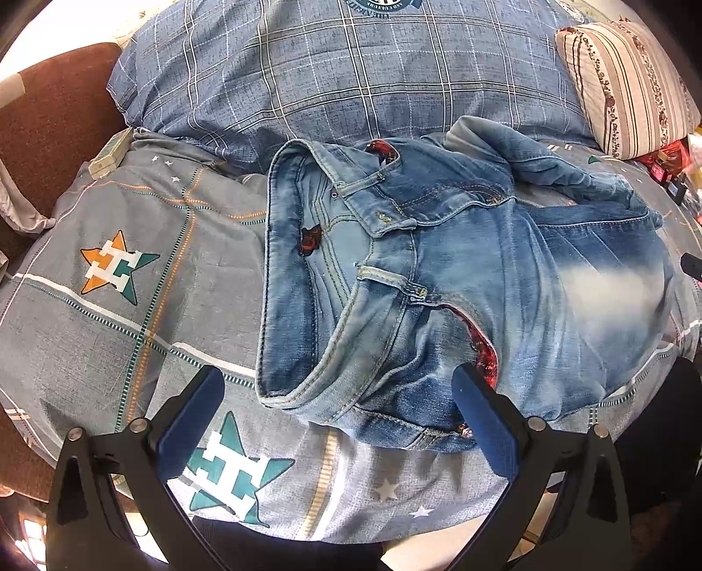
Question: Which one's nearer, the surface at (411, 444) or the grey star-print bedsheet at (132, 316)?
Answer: surface at (411, 444)

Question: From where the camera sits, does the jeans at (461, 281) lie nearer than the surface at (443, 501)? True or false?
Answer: False

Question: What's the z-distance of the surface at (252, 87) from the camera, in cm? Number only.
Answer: 33.9

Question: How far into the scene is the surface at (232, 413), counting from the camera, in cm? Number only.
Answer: 16.5

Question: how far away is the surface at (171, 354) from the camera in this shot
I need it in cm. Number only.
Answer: 19.6

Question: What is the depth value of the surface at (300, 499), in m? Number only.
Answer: 0.127

